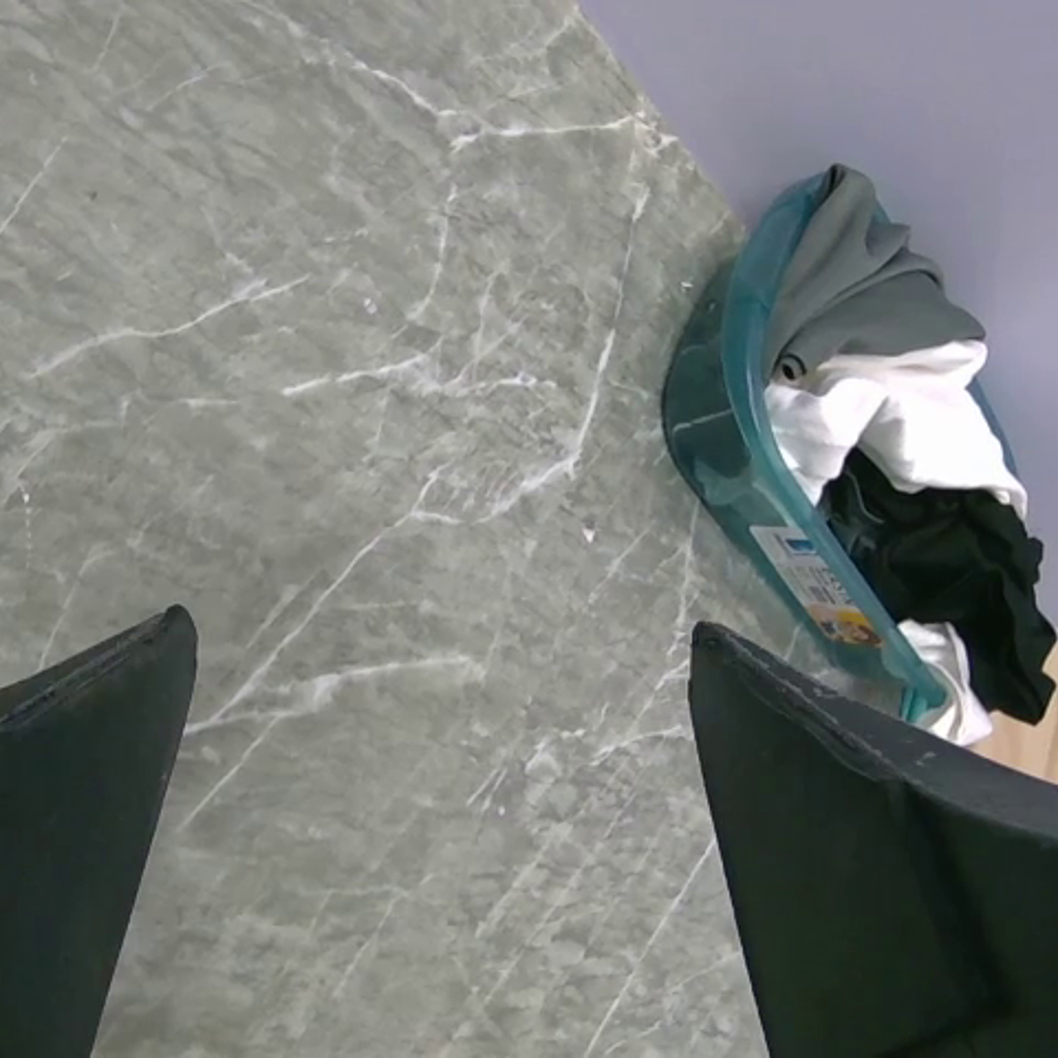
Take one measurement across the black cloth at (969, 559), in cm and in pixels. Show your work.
Physical size: about 10.9 cm
Edge pixels: (912, 621), (1015, 512)
Size in pixels = sqrt((1015 - 912)^2 + (621 - 512)^2) = 150 px
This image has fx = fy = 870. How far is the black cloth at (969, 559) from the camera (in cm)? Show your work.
Distance from the camera = focal length * physical size / size in pixels = 870 * 10.9 / 150 = 63.2 cm
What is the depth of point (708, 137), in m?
0.577
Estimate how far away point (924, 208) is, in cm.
56.5
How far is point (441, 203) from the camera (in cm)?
44.5
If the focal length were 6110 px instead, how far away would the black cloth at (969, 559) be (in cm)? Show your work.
Distance from the camera = focal length * physical size / size in pixels = 6110 * 10.9 / 150 = 444.0 cm
